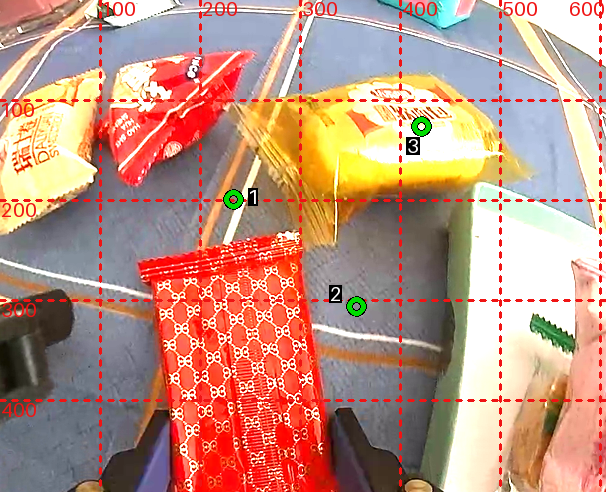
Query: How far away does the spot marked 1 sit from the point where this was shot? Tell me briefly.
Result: Depth: 15.7 centimeters.
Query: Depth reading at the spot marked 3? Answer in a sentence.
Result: The camera is 12.1 centimeters from the spot marked 3.
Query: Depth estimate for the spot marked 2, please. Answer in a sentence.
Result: The spot marked 2 sits about 13.6 centimeters away.
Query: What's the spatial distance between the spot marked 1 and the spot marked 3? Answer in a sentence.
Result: The distance is about 8.2 centimeters.
